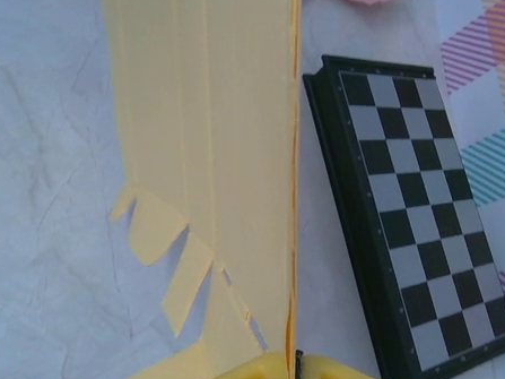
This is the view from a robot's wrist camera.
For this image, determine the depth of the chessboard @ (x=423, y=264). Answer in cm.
46.5 centimetres
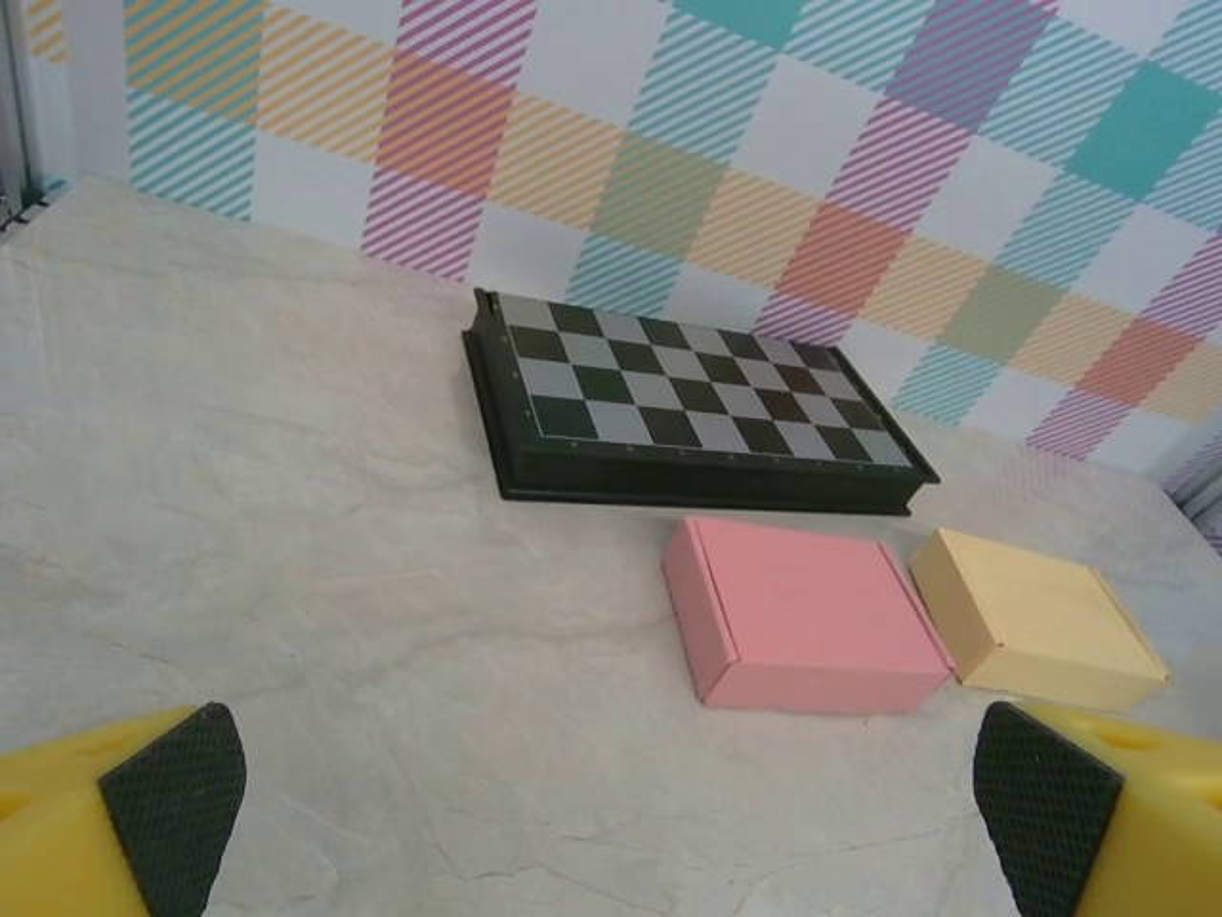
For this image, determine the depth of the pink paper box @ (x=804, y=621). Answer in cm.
42.5 centimetres
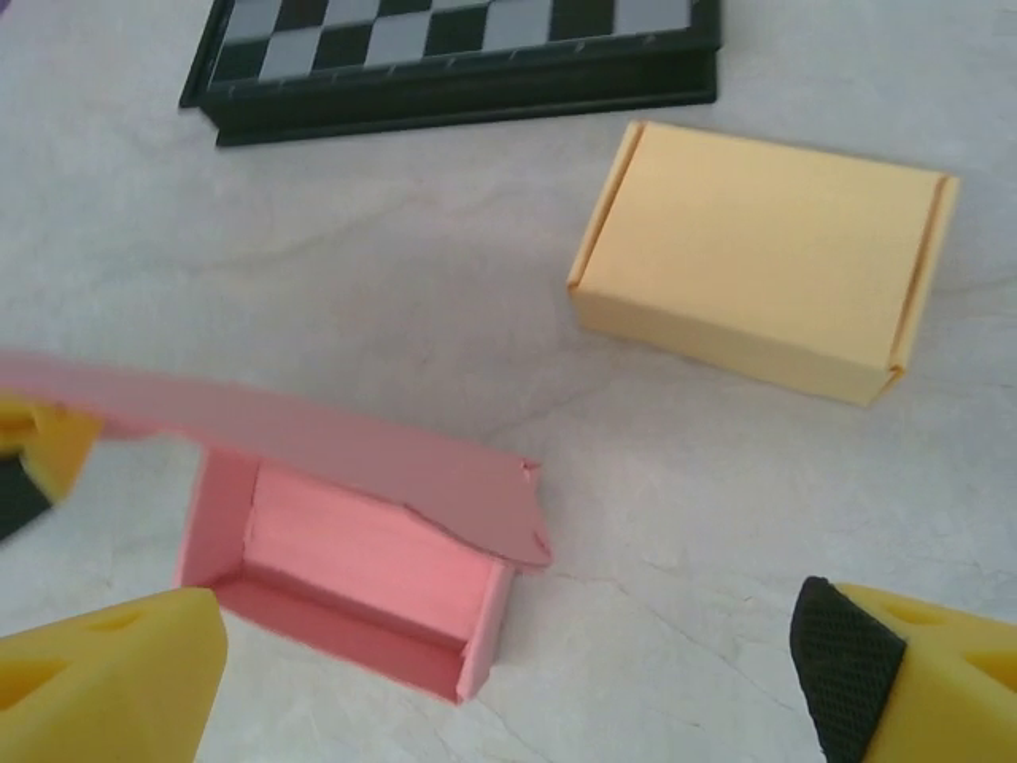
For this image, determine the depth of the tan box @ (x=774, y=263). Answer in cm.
28.6 centimetres
